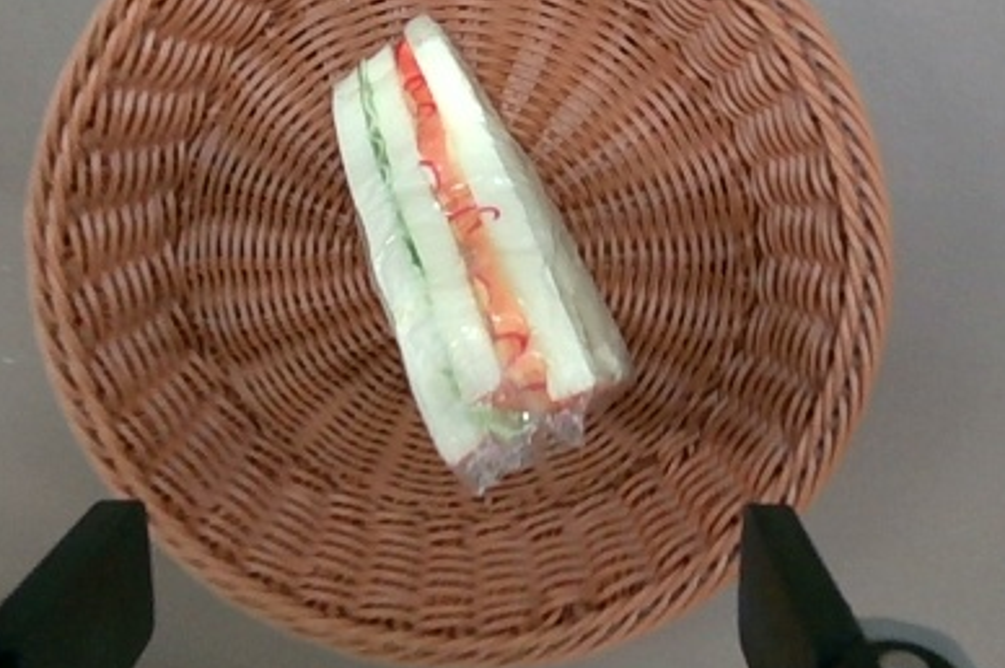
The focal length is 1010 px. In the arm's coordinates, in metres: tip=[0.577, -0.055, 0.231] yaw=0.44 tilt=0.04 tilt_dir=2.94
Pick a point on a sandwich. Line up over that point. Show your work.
Sandwich: at (472, 257)
Going straight down, the gripper lands at: (494, 333)
Error right in the picture ≈ -0.007 m
Error up in the picture ≈ 0.018 m
Picture right, in the arm's axes = (cos(yaw), sin(yaw)) = (cos(0.44), sin(0.44)) = (0.905, 0.426)
Picture up, in the arm's axes = (-sin(yaw), cos(yaw)) = (-0.426, 0.905)
Move = error right × picture right + error up × picture up = -0.007 × (0.905, 0.426) + 0.018 × (-0.426, 0.905) = (-0.014, 0.013) m
New position = tip + move = (0.577, -0.055) + (-0.014, 0.013) = (0.563, -0.042) m
Distance to move = √((-0.014)² + 0.013²) = 0.019 m
Lined up already (within 0.02 m)? 0.019 < 0.02, so yes
